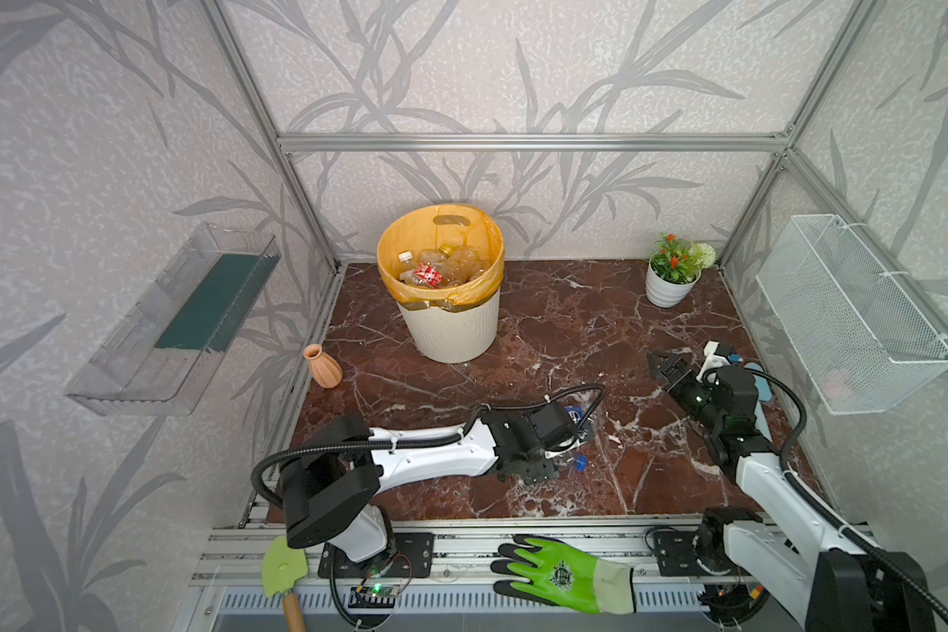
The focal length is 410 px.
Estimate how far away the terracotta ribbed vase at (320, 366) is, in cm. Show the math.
Opposite edges: (302, 348), (338, 384)
Physical size ≈ 11.8 cm
Size in the image = √((338 - 302)² + (384 - 348)²) = 51 px
Distance = focal length · physical size / size in the image = 410 · 11.8 / 51 = 94.9 cm
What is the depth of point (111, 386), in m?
0.588
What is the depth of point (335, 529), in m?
0.446
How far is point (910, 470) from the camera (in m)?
0.700
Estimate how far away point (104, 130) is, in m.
0.579
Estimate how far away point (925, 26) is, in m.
0.675
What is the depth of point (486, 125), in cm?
95.3
